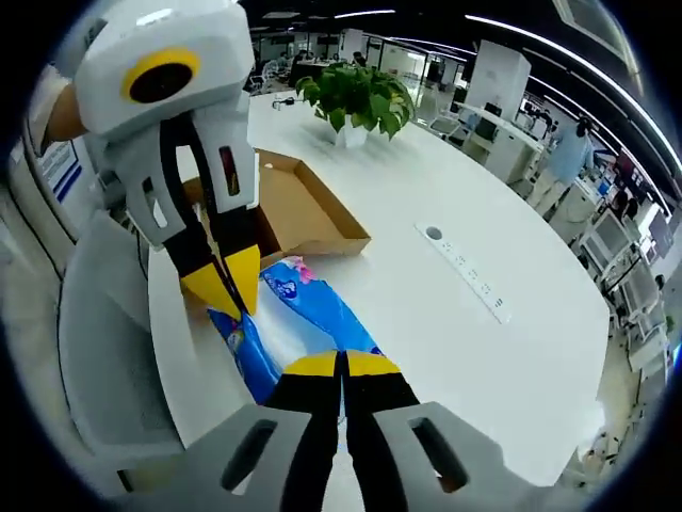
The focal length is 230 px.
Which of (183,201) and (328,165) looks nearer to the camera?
(183,201)

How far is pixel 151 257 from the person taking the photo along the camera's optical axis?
1.166ft

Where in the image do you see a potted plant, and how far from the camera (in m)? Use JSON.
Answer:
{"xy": [357, 101], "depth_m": 0.542}

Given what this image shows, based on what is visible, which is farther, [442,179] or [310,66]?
[310,66]

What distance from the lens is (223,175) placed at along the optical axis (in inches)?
3.83

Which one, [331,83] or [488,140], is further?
[488,140]

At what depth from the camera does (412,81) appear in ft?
14.96

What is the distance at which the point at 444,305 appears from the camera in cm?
35.9

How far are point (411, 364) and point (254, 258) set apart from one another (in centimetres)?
28.1

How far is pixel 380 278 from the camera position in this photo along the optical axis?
1.261ft

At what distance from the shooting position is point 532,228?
1.812 feet

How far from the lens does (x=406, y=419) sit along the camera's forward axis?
4.9cm

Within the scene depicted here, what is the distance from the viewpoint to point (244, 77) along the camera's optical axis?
69 mm

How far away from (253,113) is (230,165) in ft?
3.91

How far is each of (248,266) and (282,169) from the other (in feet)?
1.51

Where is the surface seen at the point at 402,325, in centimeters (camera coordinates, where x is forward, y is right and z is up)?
(33.0, 9.4, -11.6)

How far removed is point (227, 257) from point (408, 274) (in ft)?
1.12

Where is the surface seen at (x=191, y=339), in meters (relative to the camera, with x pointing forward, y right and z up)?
(0.274, -0.236, -0.137)

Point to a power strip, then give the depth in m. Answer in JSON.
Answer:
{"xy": [467, 272], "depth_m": 0.409}
